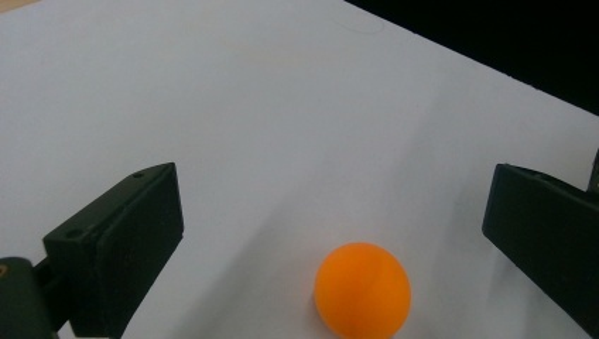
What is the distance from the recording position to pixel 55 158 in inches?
6.38

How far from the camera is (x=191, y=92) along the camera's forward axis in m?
0.207

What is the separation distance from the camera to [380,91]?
0.242 meters

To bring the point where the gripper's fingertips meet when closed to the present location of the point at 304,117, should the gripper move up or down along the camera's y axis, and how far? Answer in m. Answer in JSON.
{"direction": "up", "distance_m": 0.038}

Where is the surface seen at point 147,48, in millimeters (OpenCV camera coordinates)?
(-112, -89, 225)

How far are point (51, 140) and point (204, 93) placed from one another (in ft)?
0.295

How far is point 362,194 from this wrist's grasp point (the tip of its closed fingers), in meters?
0.078

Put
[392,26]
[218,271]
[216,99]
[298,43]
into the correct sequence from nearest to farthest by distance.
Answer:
[218,271]
[216,99]
[298,43]
[392,26]

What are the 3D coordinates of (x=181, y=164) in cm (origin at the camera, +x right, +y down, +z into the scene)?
(-6.7, -0.3, 17.3)

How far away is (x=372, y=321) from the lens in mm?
113

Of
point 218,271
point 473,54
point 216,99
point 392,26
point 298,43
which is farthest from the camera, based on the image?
point 473,54

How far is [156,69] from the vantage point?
0.700 ft

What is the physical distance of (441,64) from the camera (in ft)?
0.913

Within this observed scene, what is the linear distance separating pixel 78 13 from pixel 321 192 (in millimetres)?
234

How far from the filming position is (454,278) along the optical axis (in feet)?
0.533

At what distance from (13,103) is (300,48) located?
19.5 cm

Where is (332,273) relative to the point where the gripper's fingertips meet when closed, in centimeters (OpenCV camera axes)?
(0.3, 3.9, 1.0)

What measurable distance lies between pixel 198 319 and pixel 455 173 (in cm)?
17.8

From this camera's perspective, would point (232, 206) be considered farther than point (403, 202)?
No

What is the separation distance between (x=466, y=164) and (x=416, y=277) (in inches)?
3.84

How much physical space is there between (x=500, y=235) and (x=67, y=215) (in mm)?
179

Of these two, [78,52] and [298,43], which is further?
[298,43]

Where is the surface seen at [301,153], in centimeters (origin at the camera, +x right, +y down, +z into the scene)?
(0.1, -1.0, 19.3)

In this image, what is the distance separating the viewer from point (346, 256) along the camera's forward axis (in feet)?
0.407

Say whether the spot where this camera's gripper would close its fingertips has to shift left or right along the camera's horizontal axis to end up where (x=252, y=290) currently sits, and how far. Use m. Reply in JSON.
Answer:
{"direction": "left", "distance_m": 0.032}

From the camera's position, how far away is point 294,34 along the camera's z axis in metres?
0.267
